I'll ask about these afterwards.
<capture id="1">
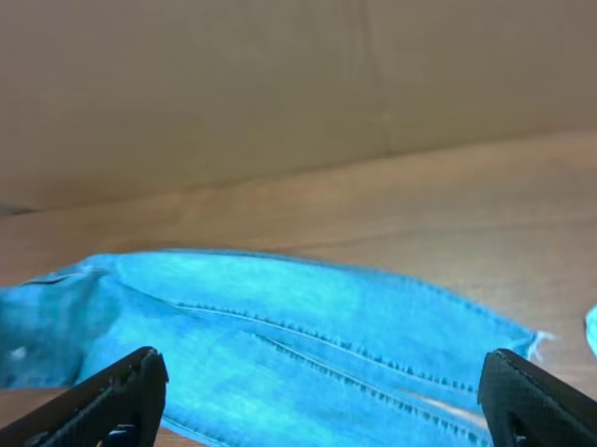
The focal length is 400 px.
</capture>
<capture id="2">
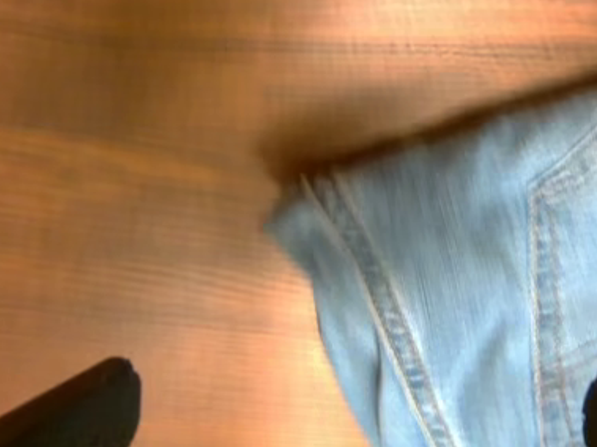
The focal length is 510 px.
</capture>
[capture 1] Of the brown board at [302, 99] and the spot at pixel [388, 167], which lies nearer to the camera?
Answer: The brown board at [302, 99]
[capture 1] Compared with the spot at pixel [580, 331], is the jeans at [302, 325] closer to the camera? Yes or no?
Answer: No
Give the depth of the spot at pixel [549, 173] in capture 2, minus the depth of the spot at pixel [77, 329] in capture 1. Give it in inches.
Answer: -20.4 in
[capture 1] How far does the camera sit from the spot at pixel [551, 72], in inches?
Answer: 21.3 in
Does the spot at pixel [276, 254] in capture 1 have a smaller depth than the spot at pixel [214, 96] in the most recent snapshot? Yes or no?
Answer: No
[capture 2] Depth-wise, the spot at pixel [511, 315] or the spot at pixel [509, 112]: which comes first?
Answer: The spot at pixel [509, 112]
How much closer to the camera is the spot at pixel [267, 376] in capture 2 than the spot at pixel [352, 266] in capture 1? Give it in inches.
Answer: 15.8 in
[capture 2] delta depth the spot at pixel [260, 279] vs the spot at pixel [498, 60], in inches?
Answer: 1.6 in
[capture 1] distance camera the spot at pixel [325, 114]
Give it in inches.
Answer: 25.2 in
